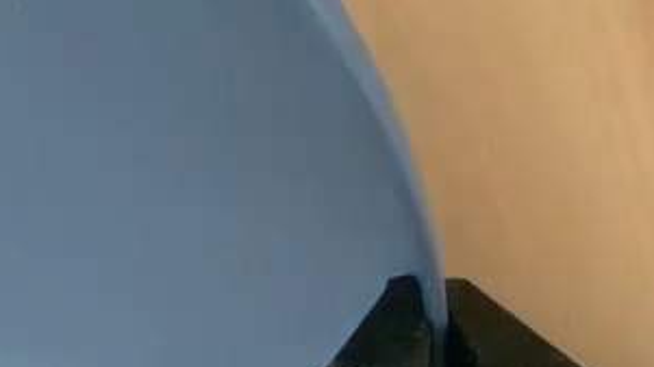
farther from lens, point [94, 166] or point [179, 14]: point [94, 166]
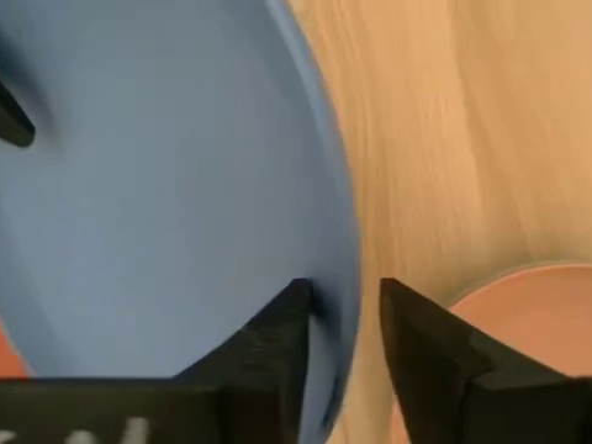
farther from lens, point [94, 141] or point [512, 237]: point [512, 237]
